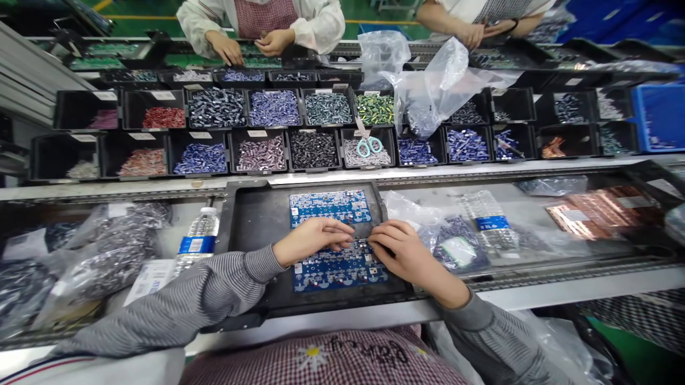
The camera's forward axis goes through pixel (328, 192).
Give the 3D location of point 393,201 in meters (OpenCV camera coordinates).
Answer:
(0.177, 0.033, 0.461)

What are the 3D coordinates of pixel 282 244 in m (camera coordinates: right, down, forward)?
(-0.058, 0.089, 0.219)

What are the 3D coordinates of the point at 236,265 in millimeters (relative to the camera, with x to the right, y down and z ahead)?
(-107, 112, 199)

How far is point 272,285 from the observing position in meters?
0.282

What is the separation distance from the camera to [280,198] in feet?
1.184

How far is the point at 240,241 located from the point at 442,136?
541 mm

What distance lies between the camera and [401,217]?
0.453 meters

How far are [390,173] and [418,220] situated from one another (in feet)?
0.559

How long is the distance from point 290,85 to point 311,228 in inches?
21.78

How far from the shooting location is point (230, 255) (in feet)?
0.696

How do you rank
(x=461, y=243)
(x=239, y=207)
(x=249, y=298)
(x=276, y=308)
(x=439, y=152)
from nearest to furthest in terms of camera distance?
(x=249, y=298), (x=276, y=308), (x=239, y=207), (x=461, y=243), (x=439, y=152)

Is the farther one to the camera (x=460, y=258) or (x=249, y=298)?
(x=460, y=258)

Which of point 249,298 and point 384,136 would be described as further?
point 384,136

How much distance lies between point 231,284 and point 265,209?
0.186 m

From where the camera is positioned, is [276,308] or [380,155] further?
[380,155]

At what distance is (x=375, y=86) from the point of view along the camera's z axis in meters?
0.519

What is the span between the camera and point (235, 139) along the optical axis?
39.7cm

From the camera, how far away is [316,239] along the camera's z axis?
0.231 meters

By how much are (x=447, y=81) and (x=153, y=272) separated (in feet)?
2.451

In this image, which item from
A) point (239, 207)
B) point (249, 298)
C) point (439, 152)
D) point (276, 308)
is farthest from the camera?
point (439, 152)

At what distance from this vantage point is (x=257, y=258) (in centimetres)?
20.5

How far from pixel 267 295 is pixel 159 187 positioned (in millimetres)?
369

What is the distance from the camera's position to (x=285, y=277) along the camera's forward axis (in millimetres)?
288
